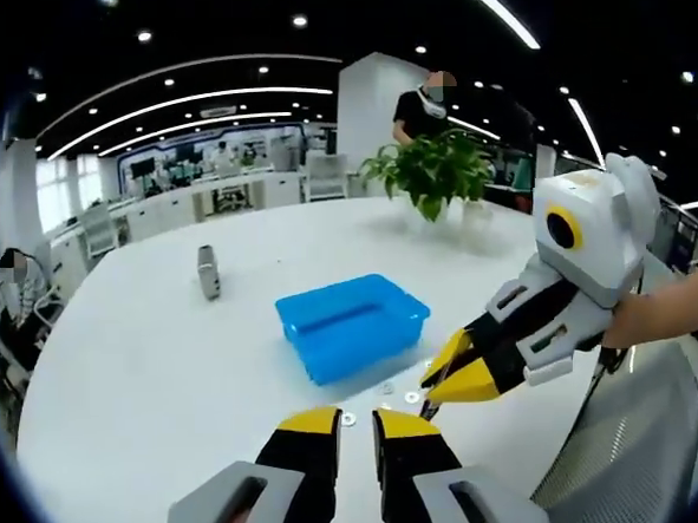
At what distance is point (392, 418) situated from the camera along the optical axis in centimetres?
8.9

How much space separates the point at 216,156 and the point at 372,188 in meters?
3.72

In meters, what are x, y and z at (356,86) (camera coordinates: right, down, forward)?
(0.066, -2.418, 2.815)

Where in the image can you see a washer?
(346, 420)

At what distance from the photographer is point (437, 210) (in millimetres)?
642

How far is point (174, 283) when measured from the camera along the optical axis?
1.490ft

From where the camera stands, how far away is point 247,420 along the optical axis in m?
0.20

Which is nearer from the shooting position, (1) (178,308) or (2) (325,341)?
(2) (325,341)

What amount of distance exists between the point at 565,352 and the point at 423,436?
0.310 feet

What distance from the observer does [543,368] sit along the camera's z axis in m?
0.10

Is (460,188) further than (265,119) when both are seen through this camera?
No

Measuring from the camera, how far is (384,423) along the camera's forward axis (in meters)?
0.09

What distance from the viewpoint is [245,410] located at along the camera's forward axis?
214 millimetres

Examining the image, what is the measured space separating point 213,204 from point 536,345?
515.6 centimetres

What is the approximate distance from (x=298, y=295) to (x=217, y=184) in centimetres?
273.2

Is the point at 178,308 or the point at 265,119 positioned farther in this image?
the point at 265,119

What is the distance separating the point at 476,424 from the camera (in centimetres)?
19.4

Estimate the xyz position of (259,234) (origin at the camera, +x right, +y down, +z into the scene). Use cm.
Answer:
(-27.4, -8.6, 72.6)
